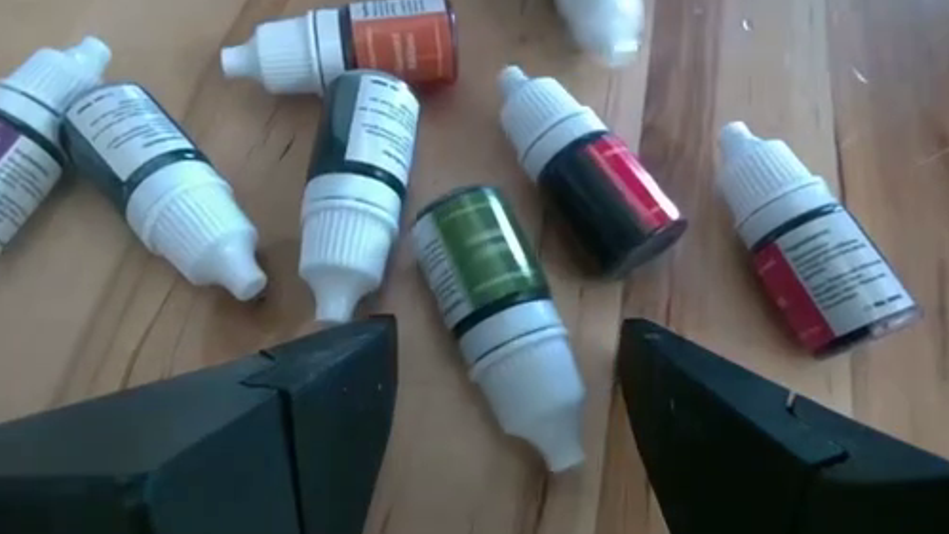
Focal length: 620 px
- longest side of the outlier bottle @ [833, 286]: 5 cm
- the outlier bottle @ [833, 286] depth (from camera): 11 cm
